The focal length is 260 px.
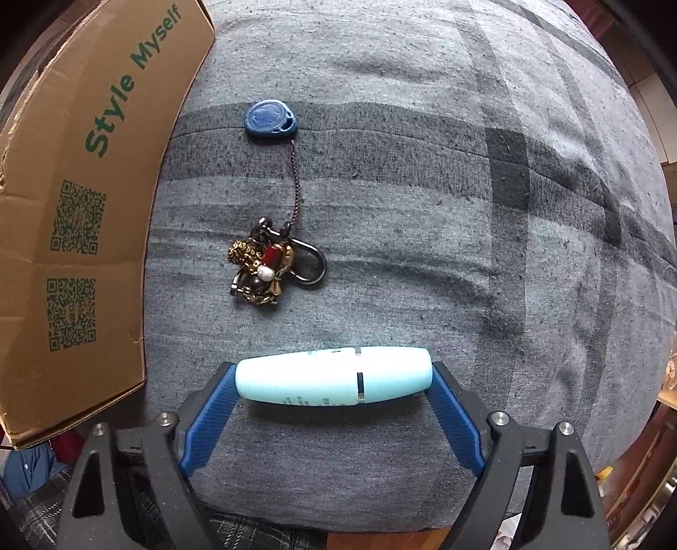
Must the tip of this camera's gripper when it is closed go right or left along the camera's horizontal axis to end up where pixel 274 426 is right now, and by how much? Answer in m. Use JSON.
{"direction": "left", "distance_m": 0.035}

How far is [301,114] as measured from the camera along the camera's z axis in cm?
12.5

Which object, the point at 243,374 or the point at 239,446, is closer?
the point at 243,374

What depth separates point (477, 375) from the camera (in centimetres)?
12.5

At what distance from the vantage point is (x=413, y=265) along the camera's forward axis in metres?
0.125

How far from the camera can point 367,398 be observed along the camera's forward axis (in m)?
0.104

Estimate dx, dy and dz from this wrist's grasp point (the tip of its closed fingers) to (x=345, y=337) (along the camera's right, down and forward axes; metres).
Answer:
(0.005, -0.014, 0.001)

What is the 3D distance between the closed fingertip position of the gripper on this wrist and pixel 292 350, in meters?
0.024

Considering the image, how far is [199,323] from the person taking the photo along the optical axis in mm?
133

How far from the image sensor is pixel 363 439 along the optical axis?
130 millimetres

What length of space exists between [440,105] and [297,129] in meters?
0.088

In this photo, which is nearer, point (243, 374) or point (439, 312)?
point (243, 374)

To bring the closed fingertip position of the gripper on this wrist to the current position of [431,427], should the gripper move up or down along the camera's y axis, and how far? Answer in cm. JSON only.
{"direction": "down", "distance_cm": 4.1}

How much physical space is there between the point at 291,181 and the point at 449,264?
0.093 m

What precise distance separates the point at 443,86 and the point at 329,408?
0.208 m

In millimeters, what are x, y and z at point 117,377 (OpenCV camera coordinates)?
(-128, 49, 108)

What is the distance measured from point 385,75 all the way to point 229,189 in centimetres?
12.1

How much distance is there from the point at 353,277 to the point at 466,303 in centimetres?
6.2

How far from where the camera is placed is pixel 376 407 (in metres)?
0.129

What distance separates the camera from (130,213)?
111 mm

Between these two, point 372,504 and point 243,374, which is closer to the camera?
point 243,374

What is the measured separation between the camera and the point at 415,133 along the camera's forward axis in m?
0.121

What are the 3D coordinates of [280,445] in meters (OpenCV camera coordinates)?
(-0.031, 0.089, 0.132)

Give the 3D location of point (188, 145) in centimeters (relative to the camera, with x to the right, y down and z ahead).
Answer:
(-9.2, -9.4, 12.7)

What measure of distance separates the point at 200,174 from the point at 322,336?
0.118 m
